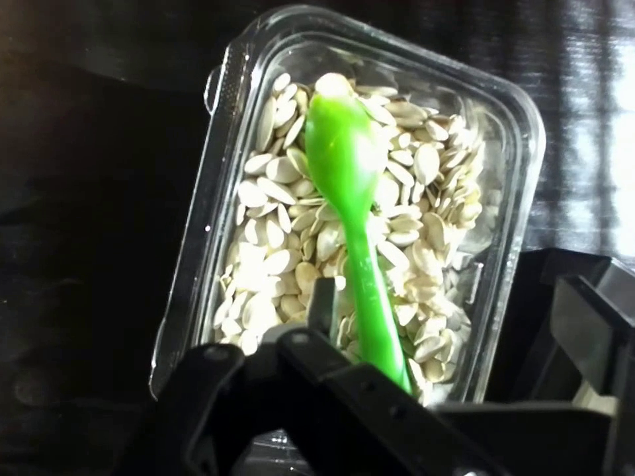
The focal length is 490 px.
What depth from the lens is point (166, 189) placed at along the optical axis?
243 mm

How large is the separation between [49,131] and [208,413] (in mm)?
188

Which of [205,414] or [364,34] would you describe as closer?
[205,414]

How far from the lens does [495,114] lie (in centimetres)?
21.7

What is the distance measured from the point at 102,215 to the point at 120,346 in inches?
2.51

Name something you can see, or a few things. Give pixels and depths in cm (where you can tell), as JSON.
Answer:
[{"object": "spoon", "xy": [364, 265], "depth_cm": 21.9}, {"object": "clear tub", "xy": [511, 218]}, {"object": "seeds", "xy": [423, 265], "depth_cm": 22.7}]

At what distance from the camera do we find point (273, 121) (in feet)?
0.665

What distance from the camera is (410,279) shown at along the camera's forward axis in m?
0.227

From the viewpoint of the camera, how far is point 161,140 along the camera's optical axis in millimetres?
241

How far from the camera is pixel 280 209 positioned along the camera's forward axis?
21.5 centimetres

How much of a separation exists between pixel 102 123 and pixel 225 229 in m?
0.085

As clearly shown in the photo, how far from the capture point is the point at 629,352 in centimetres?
10.4

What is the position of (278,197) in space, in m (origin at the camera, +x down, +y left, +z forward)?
(-0.017, 0.016, 0.211)

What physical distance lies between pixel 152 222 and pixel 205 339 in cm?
7.0

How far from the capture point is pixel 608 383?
0.124 m

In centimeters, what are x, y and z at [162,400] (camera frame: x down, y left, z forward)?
(3.2, 3.0, 9.9)

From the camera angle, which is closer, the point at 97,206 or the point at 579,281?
the point at 579,281

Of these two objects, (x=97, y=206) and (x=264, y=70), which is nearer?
(x=264, y=70)
